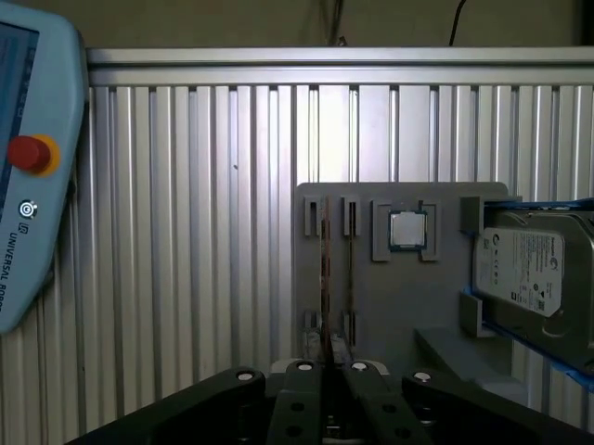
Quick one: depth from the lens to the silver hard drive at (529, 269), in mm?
around 267 mm

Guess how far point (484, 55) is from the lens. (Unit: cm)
around 35.1 cm

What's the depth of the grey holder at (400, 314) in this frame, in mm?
around 357 mm

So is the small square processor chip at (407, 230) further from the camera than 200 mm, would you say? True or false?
true

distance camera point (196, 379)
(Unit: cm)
around 36.8 cm

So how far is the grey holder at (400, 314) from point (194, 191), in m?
around 0.236 m

